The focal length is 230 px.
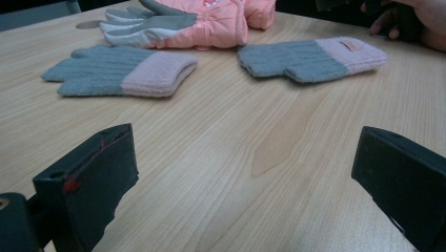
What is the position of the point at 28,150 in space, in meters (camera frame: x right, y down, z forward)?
(-0.147, 0.018, 0.171)

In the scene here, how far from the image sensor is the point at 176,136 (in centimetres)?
18.2

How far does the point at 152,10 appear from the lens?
12.57 inches

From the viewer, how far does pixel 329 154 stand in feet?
0.554

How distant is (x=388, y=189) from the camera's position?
0.248ft

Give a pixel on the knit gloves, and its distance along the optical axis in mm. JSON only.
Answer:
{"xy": [119, 70], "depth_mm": 239}

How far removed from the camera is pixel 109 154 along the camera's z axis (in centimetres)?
7.2

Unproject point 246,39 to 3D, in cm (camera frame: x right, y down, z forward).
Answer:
(3.1, -11.4, 29.8)

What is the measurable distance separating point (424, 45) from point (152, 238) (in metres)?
0.417

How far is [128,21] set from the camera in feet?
1.057

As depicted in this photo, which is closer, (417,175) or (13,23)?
(417,175)

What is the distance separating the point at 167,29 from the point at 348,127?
0.770ft

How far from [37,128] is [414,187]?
246 millimetres

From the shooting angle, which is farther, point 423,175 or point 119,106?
point 119,106

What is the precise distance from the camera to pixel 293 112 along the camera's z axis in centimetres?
20.7

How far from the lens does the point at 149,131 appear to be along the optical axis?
7.36 inches

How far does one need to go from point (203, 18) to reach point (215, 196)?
234 mm

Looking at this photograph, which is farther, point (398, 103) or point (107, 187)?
point (398, 103)
